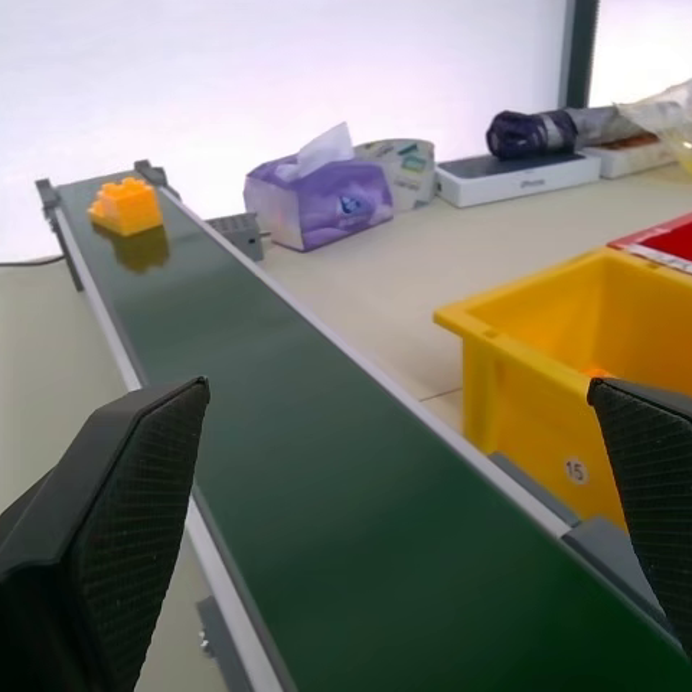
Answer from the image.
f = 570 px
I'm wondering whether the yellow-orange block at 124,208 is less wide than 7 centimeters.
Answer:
yes
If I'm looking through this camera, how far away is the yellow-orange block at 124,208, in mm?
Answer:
413
